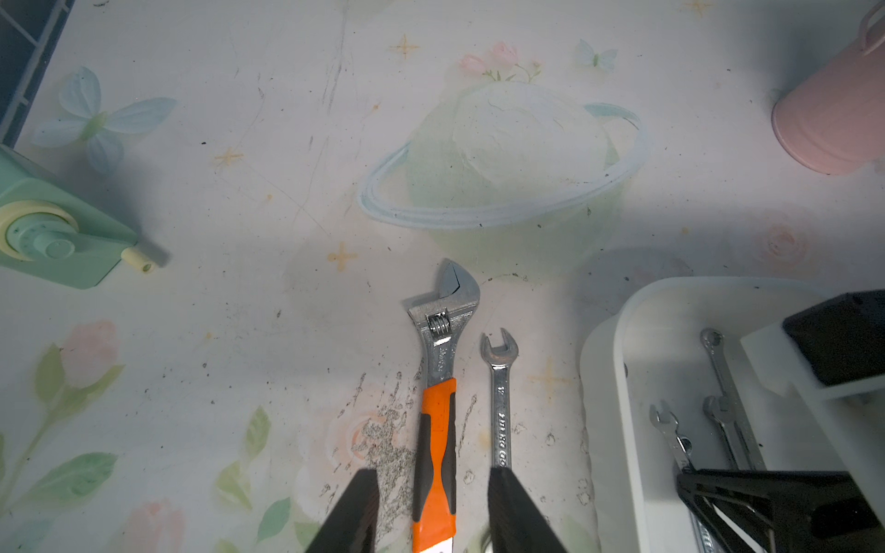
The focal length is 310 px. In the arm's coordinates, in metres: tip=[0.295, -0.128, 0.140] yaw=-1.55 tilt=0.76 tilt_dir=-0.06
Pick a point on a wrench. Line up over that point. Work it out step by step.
Wrench: pixel (499, 355)
Where the gripper would land: (421, 427)
Offset right in the picture ≈ 0.058 m
Offset up in the picture ≈ 0.046 m
Picture right, in the arm's axes = (cos(yaw), sin(yaw)) = (cos(-1.55), sin(-1.55)) = (0.021, -1.000)
Picture up, in the arm's axes = (-sin(yaw), cos(yaw)) = (1.000, 0.021)
Move = offset right × picture right + offset up × picture up = 0.058 × (0.021, -1.000) + 0.046 × (1.000, 0.021) = (0.047, -0.057) m
Target = tip + move = (0.295, -0.128) + (0.047, -0.057) = (0.342, -0.185) m
Distance to move = √(0.047² + (-0.057)²) = 0.074 m
Lined up before the move (within 0.02 m)? 0.074 ≥ 0.02, so no
